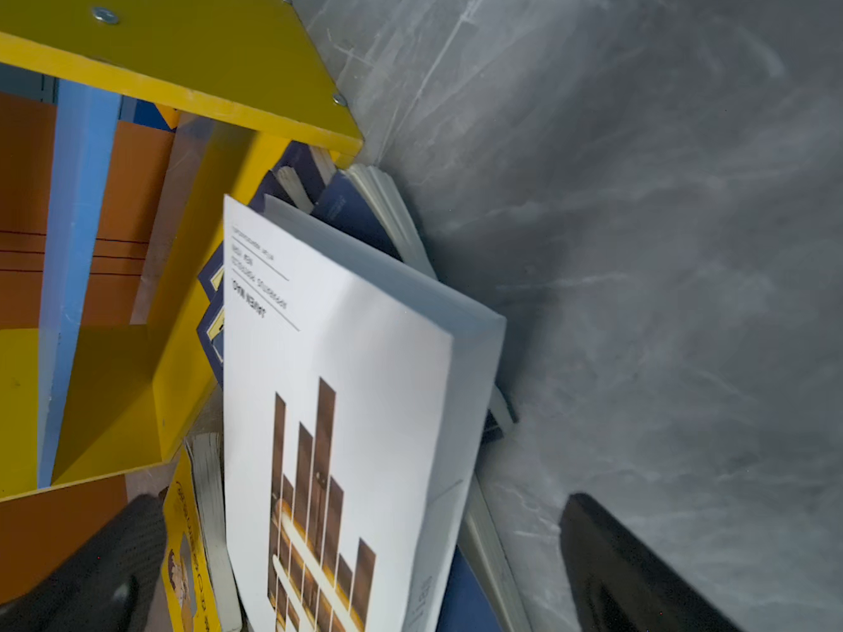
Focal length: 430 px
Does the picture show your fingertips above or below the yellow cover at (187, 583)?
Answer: above
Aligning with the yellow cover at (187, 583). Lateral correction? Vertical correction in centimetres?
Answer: 16.0 to the left, then 33.7 down
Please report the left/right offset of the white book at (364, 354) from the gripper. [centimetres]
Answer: 0.3 to the right
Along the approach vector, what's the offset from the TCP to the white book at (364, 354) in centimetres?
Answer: 5.9
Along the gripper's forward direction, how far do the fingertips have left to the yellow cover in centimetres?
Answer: 17.5
